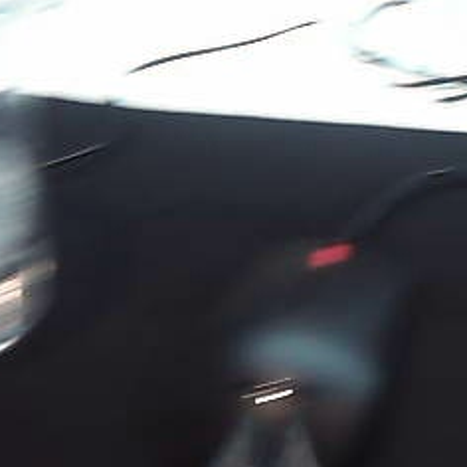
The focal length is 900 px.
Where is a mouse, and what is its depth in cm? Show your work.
Position in the image: (319, 311)
Opposite edges: (228, 305), (390, 380)
Apparent size = sqrt((390 - 228)**2 + (380 - 305)**2) = 179 px
Actual size ~ 5.6 cm
Depth = focal length * actual size / apparent size = 900 * 5.6 / 179 = 28.2 cm
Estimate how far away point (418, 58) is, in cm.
49.4
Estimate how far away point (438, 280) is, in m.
0.33
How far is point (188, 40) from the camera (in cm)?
50.9
